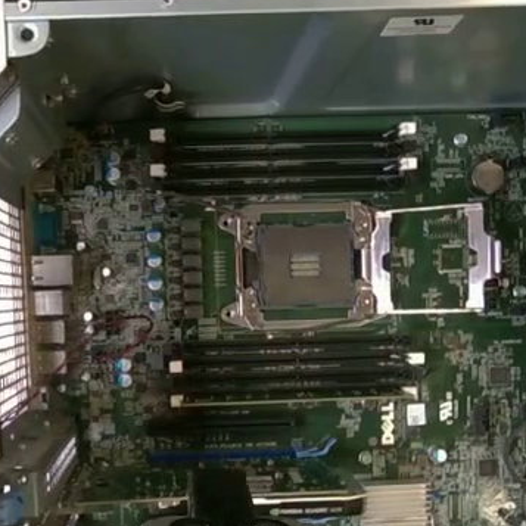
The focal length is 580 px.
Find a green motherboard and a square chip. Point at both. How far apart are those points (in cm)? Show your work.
Green motherboard: pixel (301, 308), depth ≈ 35.6 cm
Square chip: pixel (308, 271), depth ≈ 35.4 cm
Gap across the image ≈ 2.3 cm
Depth gap = 35.6 − 35.4 = 0.2 cm
Straight-line distance = √(gap across the image² + depth gap²) = √(2.3² + 0.2²) = 2.3 cm
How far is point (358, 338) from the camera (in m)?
0.353
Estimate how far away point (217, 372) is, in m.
0.353
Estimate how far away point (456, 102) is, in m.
0.342
